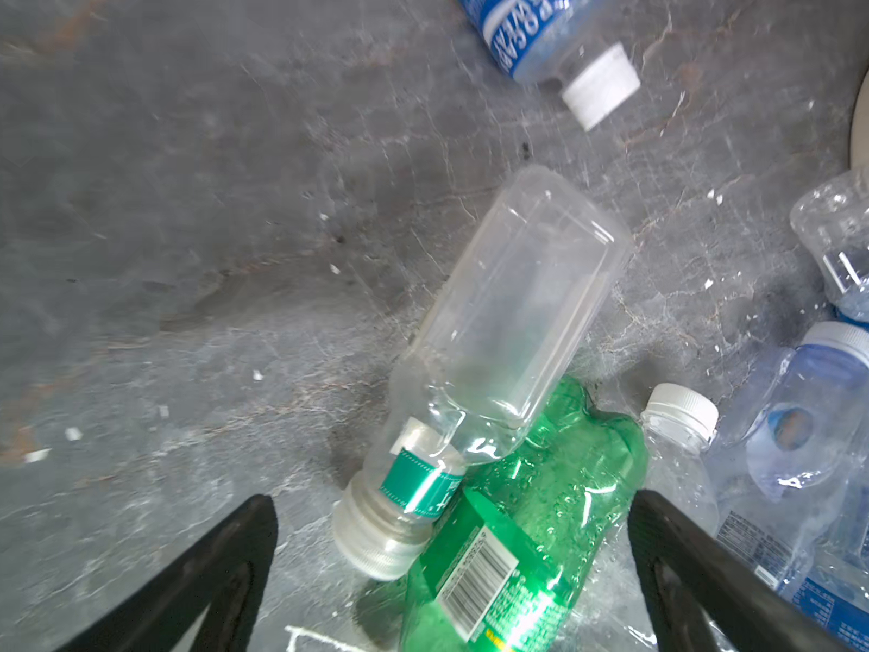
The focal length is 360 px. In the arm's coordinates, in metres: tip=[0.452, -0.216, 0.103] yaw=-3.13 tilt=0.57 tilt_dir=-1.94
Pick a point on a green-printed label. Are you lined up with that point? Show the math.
Green-printed label: at (420, 487)
Where the gripper would land: (422, 457)
Gap right in the image ≈ 0.000 m
Gap up in the image ≈ -0.012 m
Image right, in the arm's axes = (cos(yaw), sin(yaw)) = (cos(-3.13), sin(-3.13)) = (-1.000, -0.012)
Image up, in the arm's axes = (-sin(yaw), cos(yaw)) = (0.012, -1.000)
Move = gap right × image right + gap up × image up = 0.000 × (-1.000, -0.012) + (-0.012) × (0.012, -1.000) = (0.000, 0.012) m
New position = tip + move = (0.452, -0.216) + (0.000, 0.012) = (0.452, -0.204) m
Length of the move = √(0.000² + 0.012²) = 0.012 m
Lined up (within 0.02 m)? 0.012 < 0.02, so yes
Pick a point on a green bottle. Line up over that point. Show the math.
Green bottle: at (496, 578)
Where the gripper would land: (422, 457)
Gap right in the image ≈ 0.026 m
Gap up in the image ≈ -0.039 m
Image right, in the arm's axes = (cos(yaw), sin(yaw)) = (cos(-3.13), sin(-3.13)) = (-1.000, -0.012)
Image up, in the arm's axes = (-sin(yaw), cos(yaw)) = (0.012, -1.000)
Move = gap right × image right + gap up × image up = 0.026 × (-1.000, -0.012) + (-0.039) × (0.012, -1.000) = (-0.026, 0.039) m
New position = tip + move = (0.452, -0.216) + (-0.026, 0.039) = (0.426, -0.177) m
Length of the move = √((-0.026)² + 0.039²) = 0.047 m
Lined up before moving (within 0.02 m)? 0.047 ≥ 0.02, so no
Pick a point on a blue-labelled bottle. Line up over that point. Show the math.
Blue-labelled bottle: at (543, 42)
Where the gripper would land: (422, 457)
Gap right in the image ≈ 0.053 m
Gap up in the image ≈ 0.162 m
Image right, in the arm's axes = (cos(yaw), sin(yaw)) = (cos(-3.13), sin(-3.13)) = (-1.000, -0.012)
Image up, in the arm's axes = (-sin(yaw), cos(yaw)) = (0.012, -1.000)
Move = gap right × image right + gap up × image up = 0.053 × (-1.000, -0.012) + 0.162 × (0.012, -1.000) = (-0.051, -0.163) m
New position = tip + move = (0.452, -0.216) + (-0.051, -0.163) = (0.401, -0.379) m
Length of the move = √((-0.051)² + (-0.163)²) = 0.171 m
Lined up before moving (within 0.02 m)? 0.171 ≥ 0.02, so no
